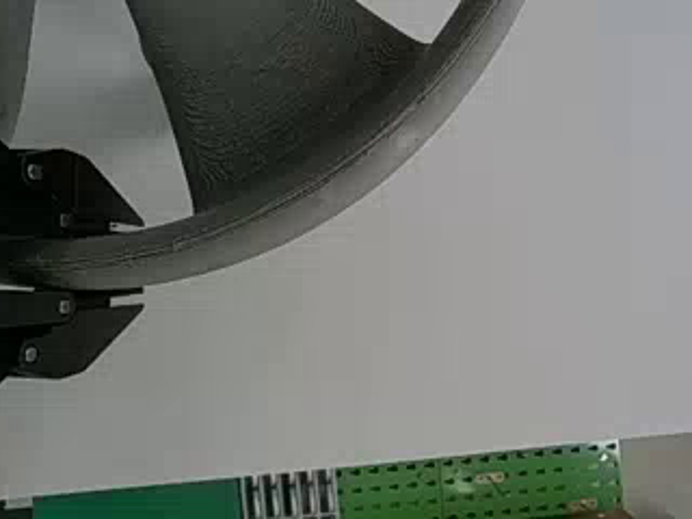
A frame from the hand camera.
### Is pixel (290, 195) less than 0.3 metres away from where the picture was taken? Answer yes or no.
yes

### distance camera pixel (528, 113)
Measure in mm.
About 350 millimetres.

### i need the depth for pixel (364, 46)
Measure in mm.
Around 140 millimetres.

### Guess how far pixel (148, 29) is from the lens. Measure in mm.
137 millimetres, roughly.

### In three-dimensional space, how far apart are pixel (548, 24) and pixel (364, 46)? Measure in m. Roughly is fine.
The distance is about 0.28 metres.

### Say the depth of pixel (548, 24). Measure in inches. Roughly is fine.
The depth is 14 inches.

